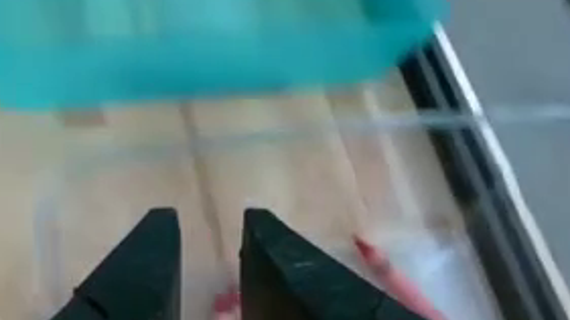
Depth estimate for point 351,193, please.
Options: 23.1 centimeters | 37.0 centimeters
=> 37.0 centimeters
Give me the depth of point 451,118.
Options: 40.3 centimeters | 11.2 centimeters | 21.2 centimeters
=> 40.3 centimeters
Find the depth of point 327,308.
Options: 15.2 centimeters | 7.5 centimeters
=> 7.5 centimeters
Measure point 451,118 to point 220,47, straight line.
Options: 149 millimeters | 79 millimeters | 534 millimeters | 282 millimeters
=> 149 millimeters
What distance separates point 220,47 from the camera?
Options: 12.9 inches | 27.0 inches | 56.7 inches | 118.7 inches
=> 12.9 inches
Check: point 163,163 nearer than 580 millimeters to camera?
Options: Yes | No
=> Yes
